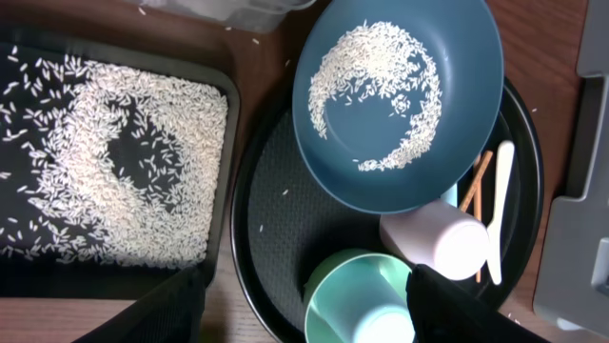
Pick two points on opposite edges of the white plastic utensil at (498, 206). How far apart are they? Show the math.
Actual size ≈ 16.3 cm
Edges: (492, 277), (505, 141)
Size in pixels = √((505 - 492)² + (277 - 141)²) = 137 px
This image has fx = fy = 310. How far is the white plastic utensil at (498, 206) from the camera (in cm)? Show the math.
Depth = focal length × actual size / size in pixels = 310 × 16.3 / 137 = 36.9 cm
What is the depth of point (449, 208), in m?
0.275
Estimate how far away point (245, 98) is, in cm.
28.2
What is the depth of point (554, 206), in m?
0.390
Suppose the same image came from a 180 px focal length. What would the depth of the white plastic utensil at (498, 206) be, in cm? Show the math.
Depth = focal length × actual size / size in pixels = 180 × 16.3 / 137 = 21.4 cm
